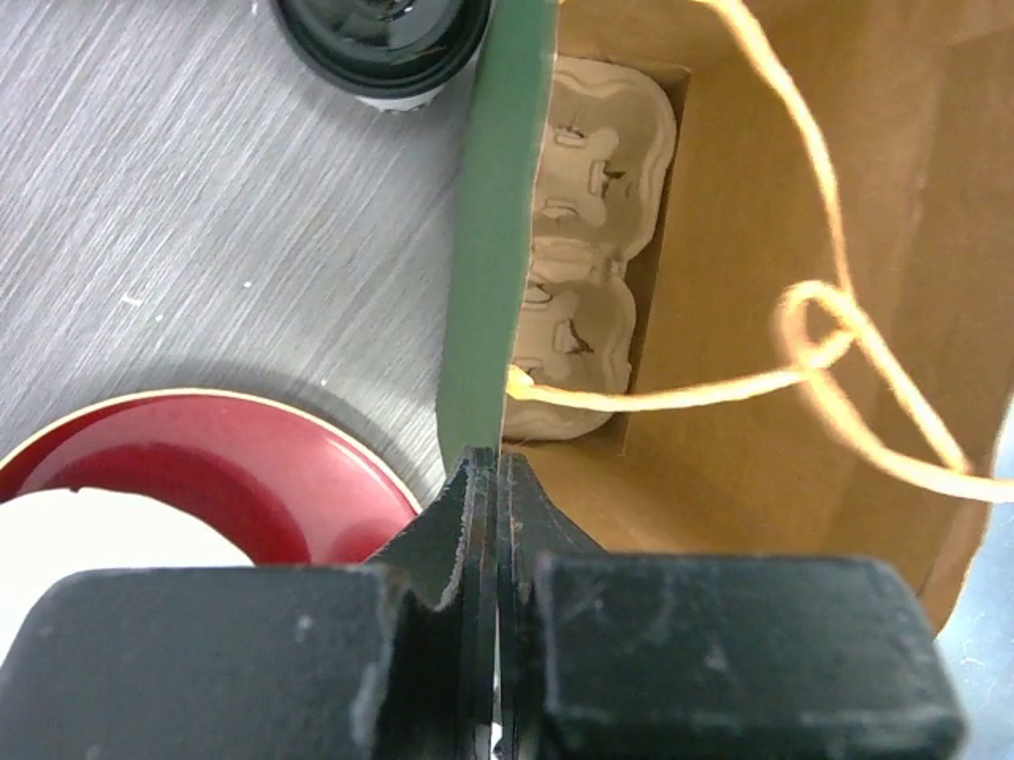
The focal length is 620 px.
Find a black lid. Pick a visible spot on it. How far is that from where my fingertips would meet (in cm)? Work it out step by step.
Where the fingertips would meet: pixel (494, 459), depth ≈ 14.9 cm
Black lid: pixel (382, 48), depth ≈ 24.1 cm
Ahead = object depth - fingertip depth = 24.1 - 14.9 = 9.2 cm
Right of the fingertips ≈ -4.6 cm
Down from the fingertips ≈ -14.9 cm
Straight-line distance = sqrt(ahead^2 + right^2 + down^2) = sqrt(9.2^2 + (-4.6)^2 + (-14.9)^2) = 18.1 cm
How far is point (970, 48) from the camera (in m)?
0.157
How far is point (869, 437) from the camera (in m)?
0.174
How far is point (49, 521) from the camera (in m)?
0.341
